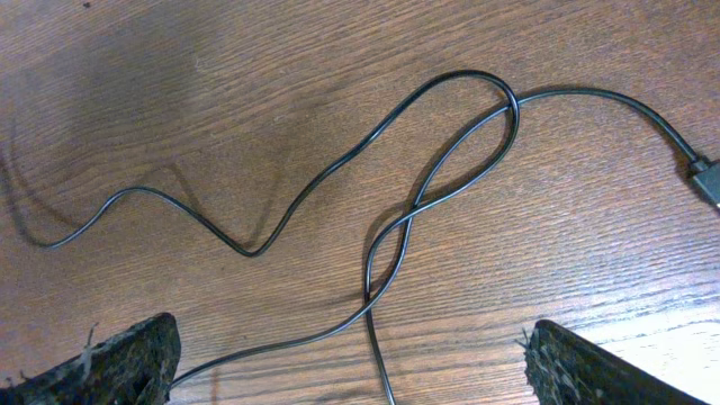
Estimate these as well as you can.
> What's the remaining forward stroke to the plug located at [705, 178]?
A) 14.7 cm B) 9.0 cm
B)
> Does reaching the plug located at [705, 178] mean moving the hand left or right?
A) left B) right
B)
